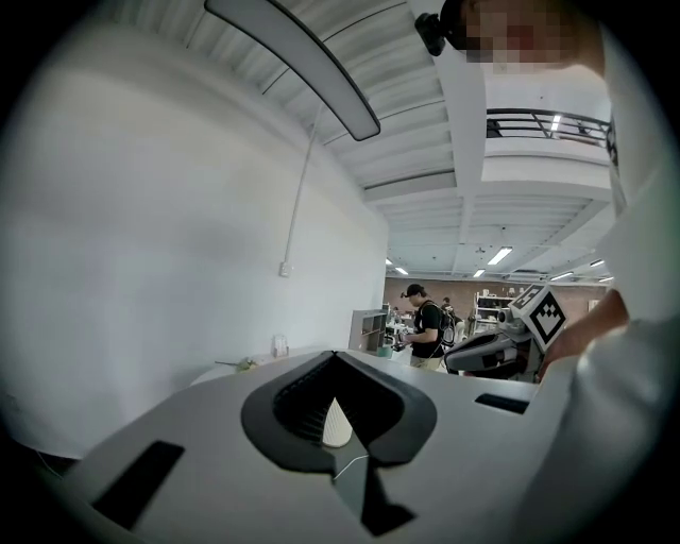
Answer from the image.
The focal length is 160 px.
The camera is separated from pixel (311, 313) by 1.29 meters.
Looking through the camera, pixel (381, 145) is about 1.22 meters away.
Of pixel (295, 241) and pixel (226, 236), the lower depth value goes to pixel (226, 236).
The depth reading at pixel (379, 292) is 2.53 meters.
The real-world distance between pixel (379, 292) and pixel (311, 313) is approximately 1.52 meters.
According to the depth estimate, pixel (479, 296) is 4.50 meters from the camera.
